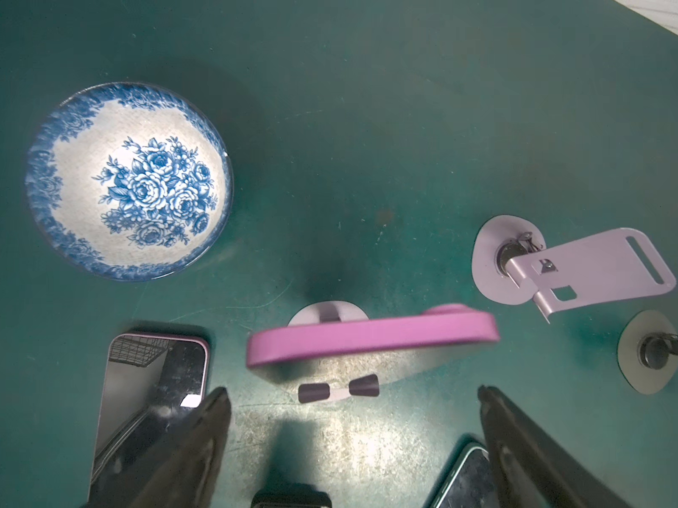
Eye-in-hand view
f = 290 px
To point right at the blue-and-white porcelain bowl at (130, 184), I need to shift 6.7 in left and 1.1 in up.
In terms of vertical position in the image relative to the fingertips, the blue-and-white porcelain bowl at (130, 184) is further up.
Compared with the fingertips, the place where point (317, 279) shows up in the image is higher.
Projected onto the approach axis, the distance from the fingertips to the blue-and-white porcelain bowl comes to 6.0 in.
